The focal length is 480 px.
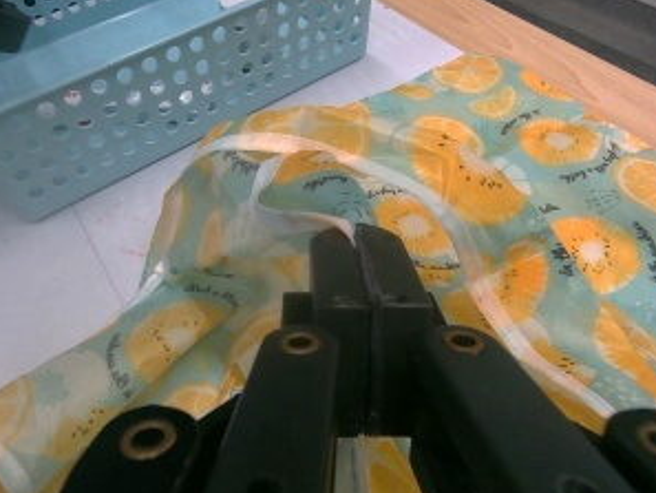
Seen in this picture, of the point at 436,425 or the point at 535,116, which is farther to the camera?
the point at 535,116

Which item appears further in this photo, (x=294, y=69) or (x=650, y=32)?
(x=650, y=32)

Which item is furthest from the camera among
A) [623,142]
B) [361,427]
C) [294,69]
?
[294,69]

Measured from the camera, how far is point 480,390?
0.206 feet

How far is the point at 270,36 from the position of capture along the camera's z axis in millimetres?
290

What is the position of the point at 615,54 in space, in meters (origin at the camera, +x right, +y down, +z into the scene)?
(0.794, -0.533, 1.347)

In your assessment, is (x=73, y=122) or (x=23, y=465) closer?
(x=23, y=465)

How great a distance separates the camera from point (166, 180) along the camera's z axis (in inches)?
11.94

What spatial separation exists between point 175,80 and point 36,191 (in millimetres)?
102

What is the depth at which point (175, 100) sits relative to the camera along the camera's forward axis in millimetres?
281

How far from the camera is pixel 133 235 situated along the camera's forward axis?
0.279 m

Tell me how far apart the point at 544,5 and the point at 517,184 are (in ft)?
4.976

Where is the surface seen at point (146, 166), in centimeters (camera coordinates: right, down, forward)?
(-11.9, -5.2, 30.9)

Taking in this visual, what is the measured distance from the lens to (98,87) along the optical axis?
24.5 cm

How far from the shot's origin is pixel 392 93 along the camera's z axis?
1.057ft

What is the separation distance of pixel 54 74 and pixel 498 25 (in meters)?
0.371

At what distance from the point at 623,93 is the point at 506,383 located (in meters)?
0.379

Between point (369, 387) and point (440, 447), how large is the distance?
0.056ft

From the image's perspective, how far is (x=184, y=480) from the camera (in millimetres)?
52

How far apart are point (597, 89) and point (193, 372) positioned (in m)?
0.349

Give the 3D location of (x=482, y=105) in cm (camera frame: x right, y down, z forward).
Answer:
(10.2, -9.3, 31.9)

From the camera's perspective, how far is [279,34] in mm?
295

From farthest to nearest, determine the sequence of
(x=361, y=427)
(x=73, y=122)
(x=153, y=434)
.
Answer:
(x=73, y=122) → (x=361, y=427) → (x=153, y=434)
